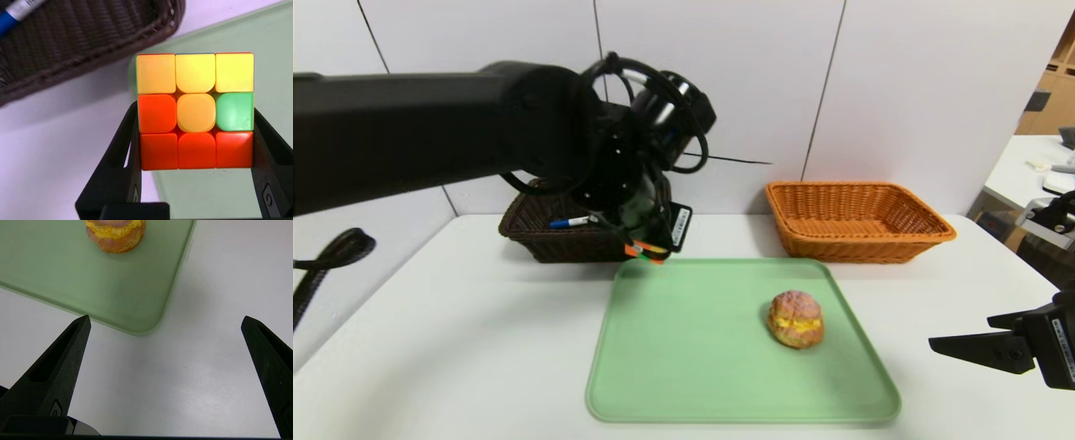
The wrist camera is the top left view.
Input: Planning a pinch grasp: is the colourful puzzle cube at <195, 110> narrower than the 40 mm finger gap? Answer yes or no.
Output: no
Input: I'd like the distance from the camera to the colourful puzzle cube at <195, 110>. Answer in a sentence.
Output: From the lens, the colourful puzzle cube at <195, 110> is about 0.107 m away.
